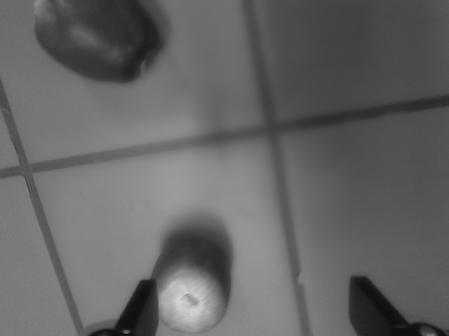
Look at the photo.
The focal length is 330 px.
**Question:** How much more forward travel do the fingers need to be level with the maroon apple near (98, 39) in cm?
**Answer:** 8.2 centimetres.

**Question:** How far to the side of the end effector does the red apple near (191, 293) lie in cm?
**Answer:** Left 4.2 centimetres.

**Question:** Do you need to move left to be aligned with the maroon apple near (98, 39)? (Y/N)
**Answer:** Y.

